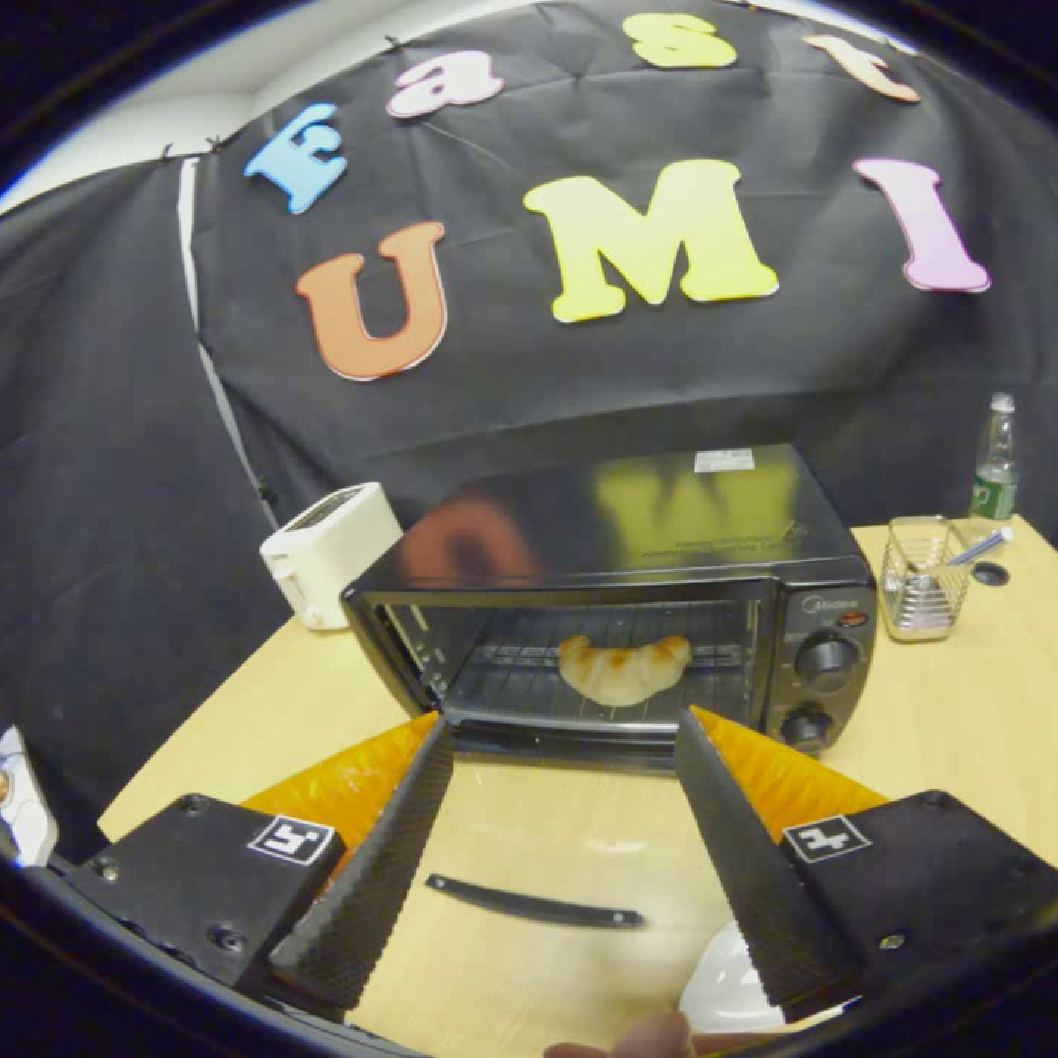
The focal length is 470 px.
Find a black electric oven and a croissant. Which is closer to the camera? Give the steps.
Black electric oven: pixel (644, 547), depth ≈ 26.1 cm
Croissant: pixel (625, 664), depth ≈ 33.4 cm
Comparison: 26.1 < 33.4
Closer to the camera: black electric oven
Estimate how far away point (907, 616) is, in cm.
35.7
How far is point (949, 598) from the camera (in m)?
0.339
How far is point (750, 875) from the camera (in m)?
0.067
